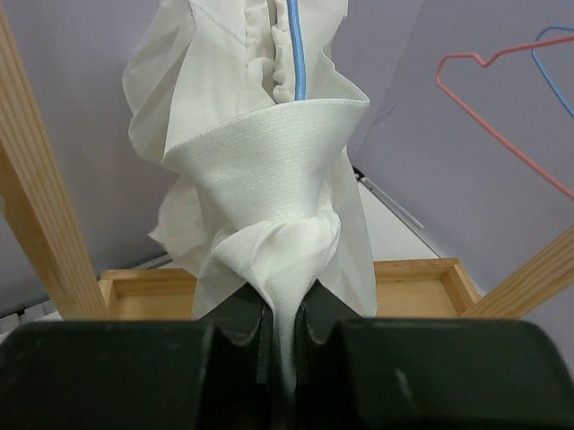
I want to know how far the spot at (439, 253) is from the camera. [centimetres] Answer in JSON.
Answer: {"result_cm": 70.0}
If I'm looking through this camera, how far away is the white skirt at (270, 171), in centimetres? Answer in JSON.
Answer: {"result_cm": 11.4}
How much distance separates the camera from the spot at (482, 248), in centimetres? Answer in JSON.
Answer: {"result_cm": 64.9}
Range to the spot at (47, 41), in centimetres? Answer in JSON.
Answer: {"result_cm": 30.1}
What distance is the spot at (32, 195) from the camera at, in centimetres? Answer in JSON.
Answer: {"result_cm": 18.7}
